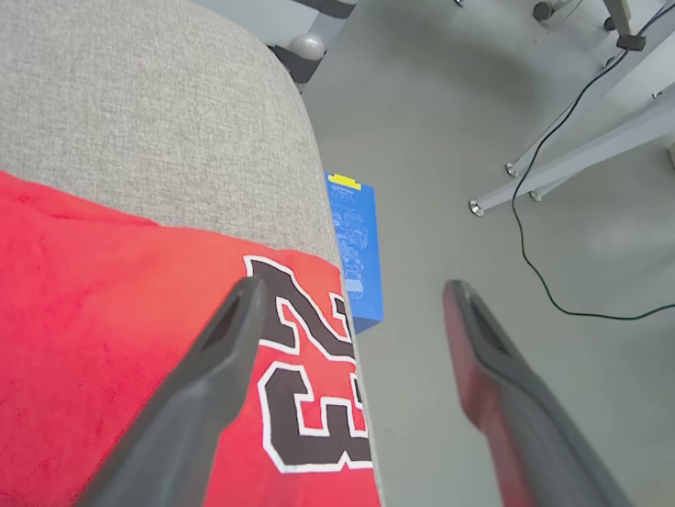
- Estimate the distance between the camera and the point at (538, 415). Answer in cm.
- Its depth is about 7.2 centimetres.
- Hey, which is nearer the camera, the point at (232, 461) or the point at (129, 482)?
- Looks like the point at (129, 482).
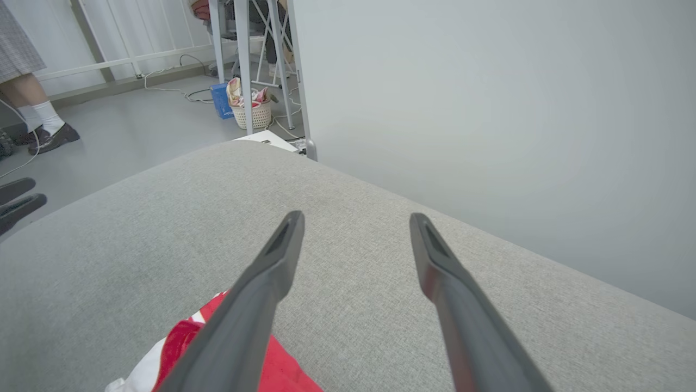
- Estimate the distance between the camera and the point at (201, 117). Answer in cm.
- Its depth is about 187.1 centimetres.
- Hey, which is nearer the camera, the point at (305, 19) or the point at (534, 77)?
- Looks like the point at (534, 77).
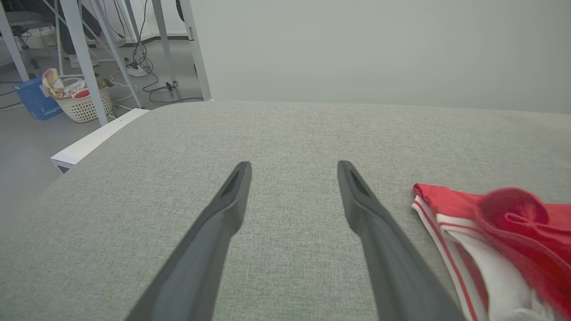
- Estimate the distance between the camera and the white basket seen at (84, 100). Answer in cm.
- Its depth is about 111.2 centimetres.
- Hey, which is nearer the camera, the point at (340, 227) or the point at (411, 254)?
- Looks like the point at (411, 254).
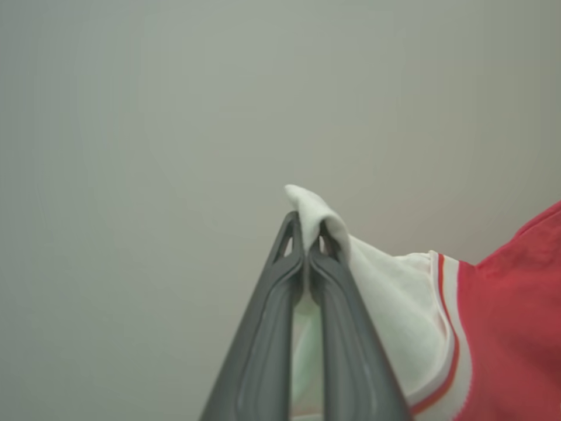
- Estimate the distance between the camera and the point at (84, 211). Answer in cm.
- Its depth is about 30.8 centimetres.
